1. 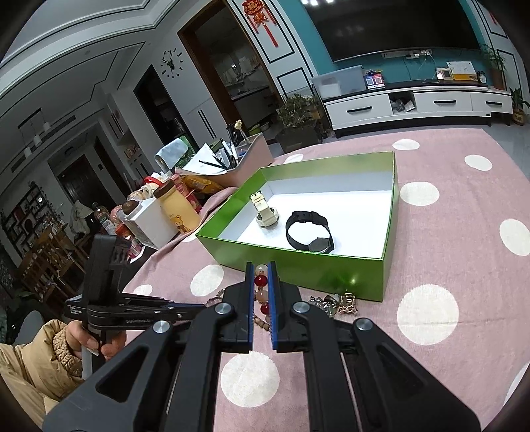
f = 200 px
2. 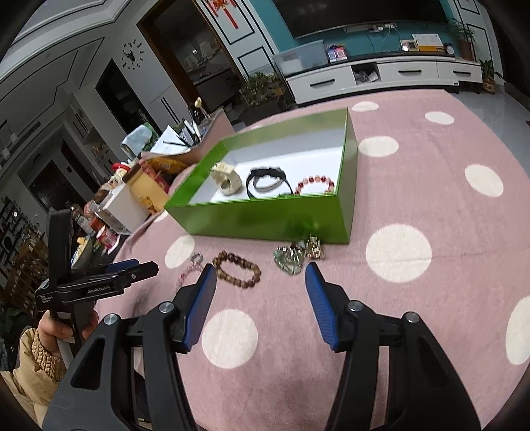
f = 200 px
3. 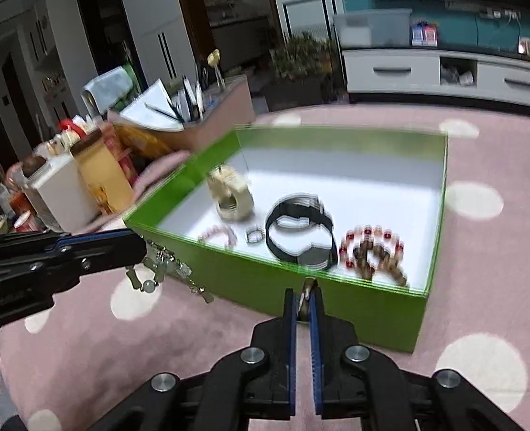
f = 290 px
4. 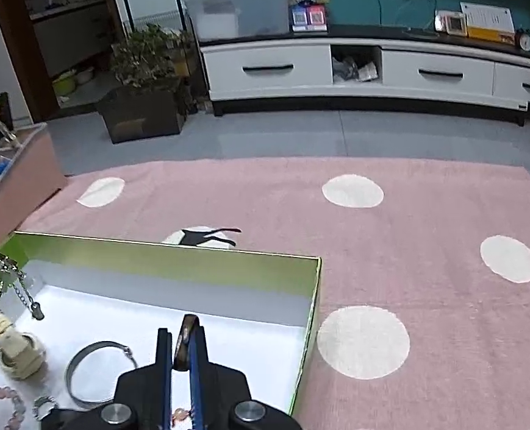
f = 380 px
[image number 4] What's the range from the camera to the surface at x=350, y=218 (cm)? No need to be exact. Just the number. 39
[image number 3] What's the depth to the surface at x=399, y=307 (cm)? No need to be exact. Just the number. 14
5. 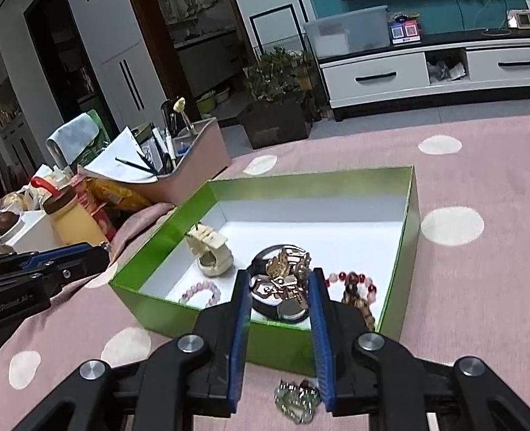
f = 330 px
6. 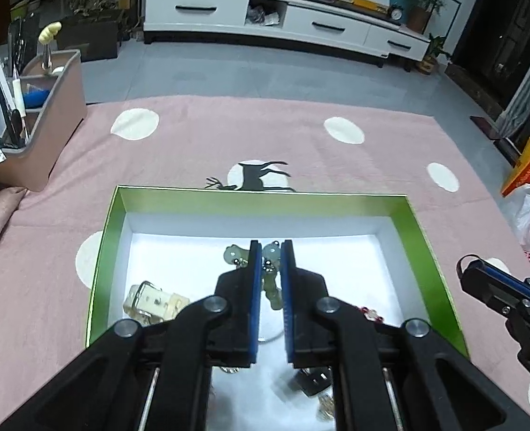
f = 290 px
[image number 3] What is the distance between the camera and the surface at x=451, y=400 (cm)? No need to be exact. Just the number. 5
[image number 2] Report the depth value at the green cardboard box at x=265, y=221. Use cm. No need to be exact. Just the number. 23
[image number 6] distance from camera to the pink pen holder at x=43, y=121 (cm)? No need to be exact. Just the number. 24
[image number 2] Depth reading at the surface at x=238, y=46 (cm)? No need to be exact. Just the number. 158
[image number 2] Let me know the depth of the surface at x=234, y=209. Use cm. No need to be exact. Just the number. 23
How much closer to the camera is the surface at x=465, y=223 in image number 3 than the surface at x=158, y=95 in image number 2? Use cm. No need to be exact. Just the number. 205
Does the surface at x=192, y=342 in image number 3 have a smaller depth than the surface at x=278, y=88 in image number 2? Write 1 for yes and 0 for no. 1
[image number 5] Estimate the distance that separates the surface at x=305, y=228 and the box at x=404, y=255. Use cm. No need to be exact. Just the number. 18
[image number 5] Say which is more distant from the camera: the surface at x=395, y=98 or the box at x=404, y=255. surface at x=395, y=98
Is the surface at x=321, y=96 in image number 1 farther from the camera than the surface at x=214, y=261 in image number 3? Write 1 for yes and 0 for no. 1
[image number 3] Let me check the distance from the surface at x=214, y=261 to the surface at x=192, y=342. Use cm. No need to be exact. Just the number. 8
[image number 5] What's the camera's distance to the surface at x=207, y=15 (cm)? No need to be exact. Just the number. 368
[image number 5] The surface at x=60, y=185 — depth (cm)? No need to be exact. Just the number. 65
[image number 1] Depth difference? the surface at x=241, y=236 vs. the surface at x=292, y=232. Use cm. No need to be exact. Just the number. 5
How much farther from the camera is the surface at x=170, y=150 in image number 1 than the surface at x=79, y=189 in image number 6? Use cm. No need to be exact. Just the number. 39
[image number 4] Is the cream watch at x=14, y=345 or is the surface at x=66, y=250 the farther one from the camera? surface at x=66, y=250
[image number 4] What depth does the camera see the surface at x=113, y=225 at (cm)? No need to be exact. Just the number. 41
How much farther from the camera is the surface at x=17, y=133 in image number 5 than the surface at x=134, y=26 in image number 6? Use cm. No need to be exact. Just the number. 179
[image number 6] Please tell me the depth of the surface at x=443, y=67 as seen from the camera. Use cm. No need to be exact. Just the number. 218
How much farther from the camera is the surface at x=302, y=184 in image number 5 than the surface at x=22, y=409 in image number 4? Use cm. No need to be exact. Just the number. 17
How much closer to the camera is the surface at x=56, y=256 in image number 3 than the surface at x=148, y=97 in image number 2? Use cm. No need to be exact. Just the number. 221
